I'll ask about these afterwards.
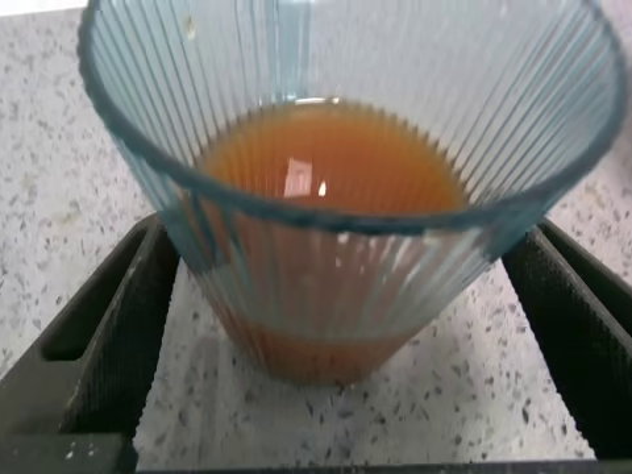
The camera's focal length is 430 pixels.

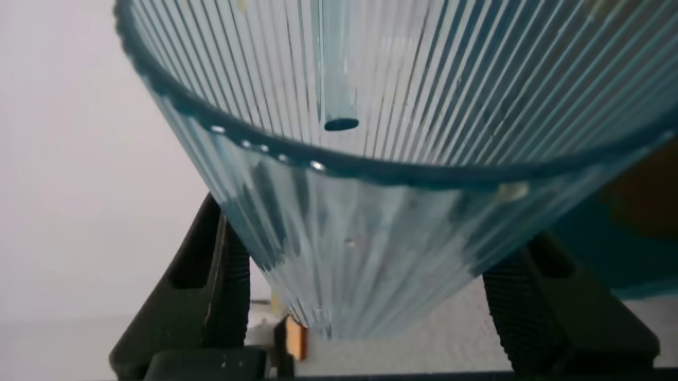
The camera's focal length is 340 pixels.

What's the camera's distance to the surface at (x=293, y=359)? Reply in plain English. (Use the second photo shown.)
Close to 36.5 inches.

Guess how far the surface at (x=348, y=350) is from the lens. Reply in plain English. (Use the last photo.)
About 24.2 inches.

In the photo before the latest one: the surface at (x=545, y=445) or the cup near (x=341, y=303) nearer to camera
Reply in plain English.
The cup near (x=341, y=303) is nearer.

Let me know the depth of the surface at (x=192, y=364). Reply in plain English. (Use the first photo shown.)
I'd estimate 5.5 inches.

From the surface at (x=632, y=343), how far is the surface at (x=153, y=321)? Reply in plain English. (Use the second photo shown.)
Looks like 3.7 inches.

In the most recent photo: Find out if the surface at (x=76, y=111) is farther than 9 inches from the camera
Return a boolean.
True

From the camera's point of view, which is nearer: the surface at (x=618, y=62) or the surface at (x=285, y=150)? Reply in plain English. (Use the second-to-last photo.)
the surface at (x=618, y=62)

